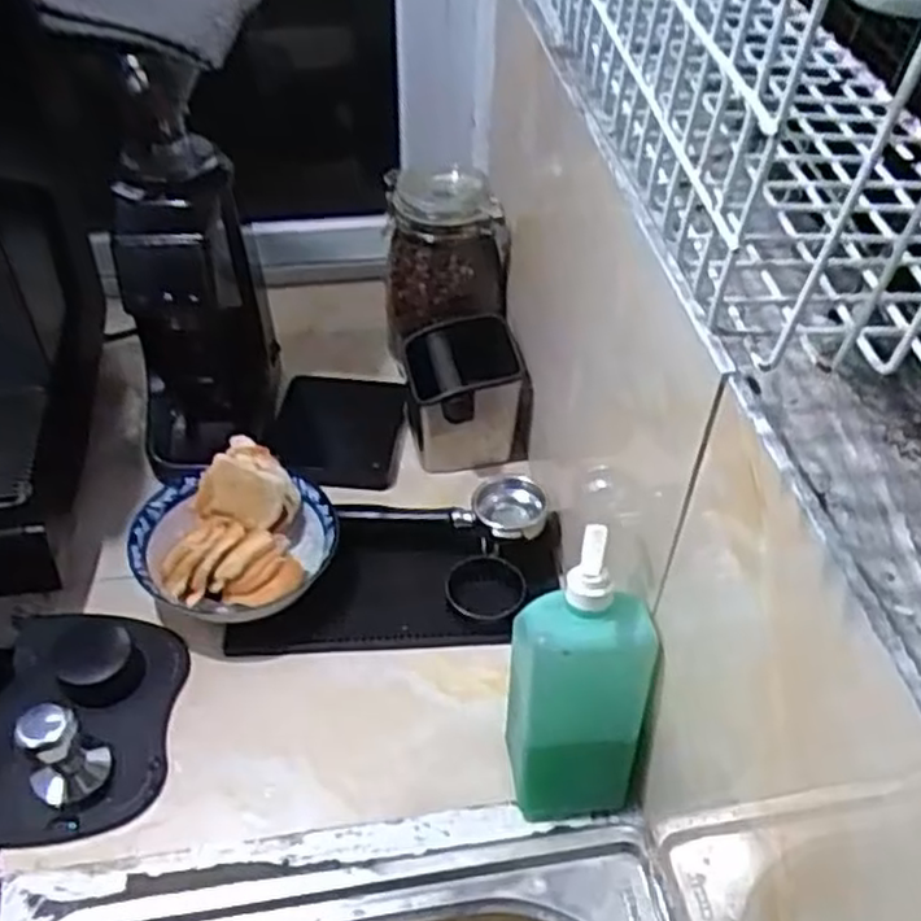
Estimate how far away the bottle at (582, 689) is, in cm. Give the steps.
Endpoints: (593, 522), (574, 818)
Physical size ≈ 20.1 cm
Apparent size = √((593 - 574)² + (818 - 522)²) = 297 px
Focal length ≈ 900 px
Depth = focal length · physical size / apparent size = 900 · 20.1 / 297 = 60.9 cm
